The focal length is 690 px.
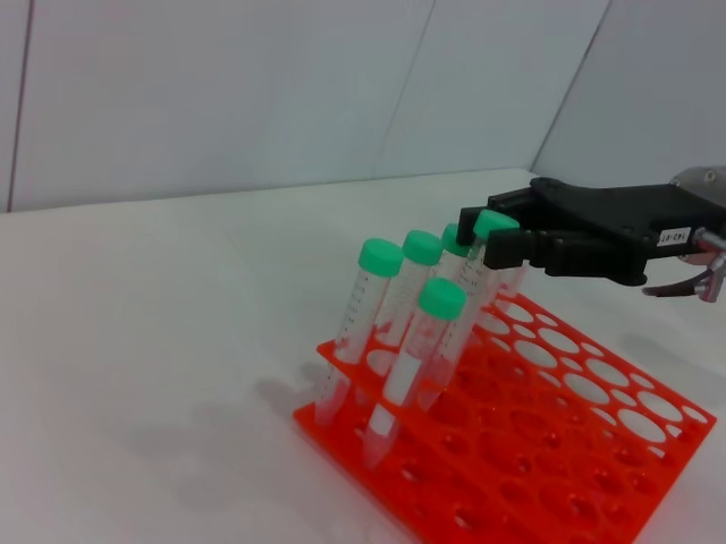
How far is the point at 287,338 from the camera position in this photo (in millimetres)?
456

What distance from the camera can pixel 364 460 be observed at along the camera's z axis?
14.37 inches

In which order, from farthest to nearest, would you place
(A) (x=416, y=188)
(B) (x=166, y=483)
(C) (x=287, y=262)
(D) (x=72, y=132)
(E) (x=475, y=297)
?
(A) (x=416, y=188), (C) (x=287, y=262), (D) (x=72, y=132), (E) (x=475, y=297), (B) (x=166, y=483)

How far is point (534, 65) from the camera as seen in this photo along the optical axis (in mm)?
890

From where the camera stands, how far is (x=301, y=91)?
24.21 inches

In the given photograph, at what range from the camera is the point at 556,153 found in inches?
40.46

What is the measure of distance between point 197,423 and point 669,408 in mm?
328

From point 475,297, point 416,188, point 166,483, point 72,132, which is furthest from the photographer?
point 416,188

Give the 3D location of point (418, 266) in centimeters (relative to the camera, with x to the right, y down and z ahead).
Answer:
(3.3, -0.4, 35.9)

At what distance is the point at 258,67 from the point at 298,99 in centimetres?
6.3

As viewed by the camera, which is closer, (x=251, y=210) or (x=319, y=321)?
(x=319, y=321)

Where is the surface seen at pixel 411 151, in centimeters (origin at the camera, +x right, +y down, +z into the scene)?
(6.5, -14.4, 79.9)

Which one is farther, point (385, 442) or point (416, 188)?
point (416, 188)

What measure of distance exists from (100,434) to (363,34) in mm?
440

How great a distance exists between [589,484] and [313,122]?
0.422 m

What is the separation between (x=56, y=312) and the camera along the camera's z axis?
40.1 centimetres

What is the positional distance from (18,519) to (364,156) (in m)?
0.531

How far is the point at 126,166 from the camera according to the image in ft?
1.726

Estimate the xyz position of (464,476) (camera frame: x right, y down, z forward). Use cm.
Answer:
(5.1, 9.3, 32.1)

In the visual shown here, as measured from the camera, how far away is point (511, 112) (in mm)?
917

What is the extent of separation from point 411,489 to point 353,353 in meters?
0.077

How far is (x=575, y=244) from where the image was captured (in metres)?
0.340

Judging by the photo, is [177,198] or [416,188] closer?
[177,198]
